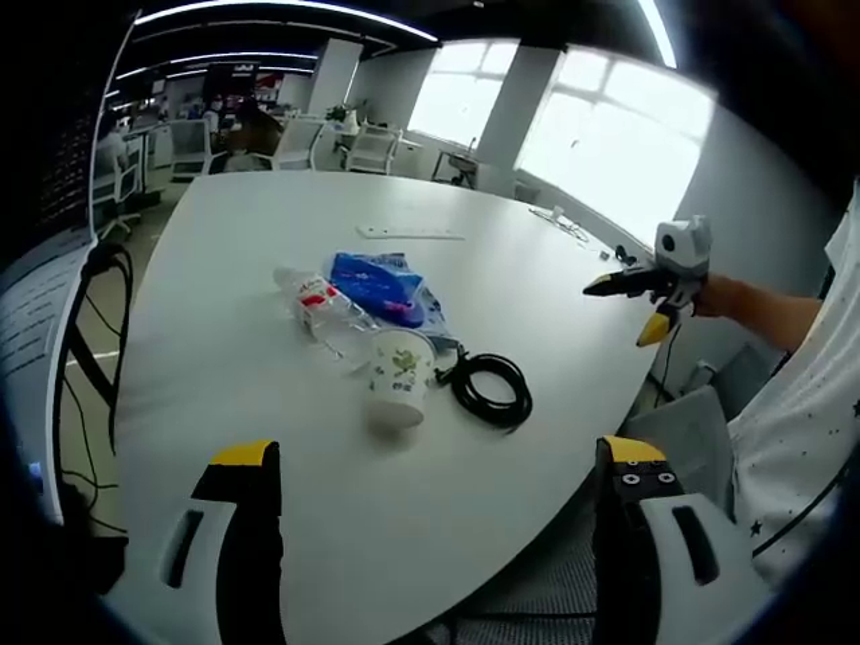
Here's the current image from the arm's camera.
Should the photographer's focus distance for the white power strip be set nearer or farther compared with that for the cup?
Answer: farther
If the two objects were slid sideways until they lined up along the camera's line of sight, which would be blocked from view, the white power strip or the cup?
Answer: the white power strip
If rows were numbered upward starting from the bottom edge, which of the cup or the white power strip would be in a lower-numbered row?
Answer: the cup
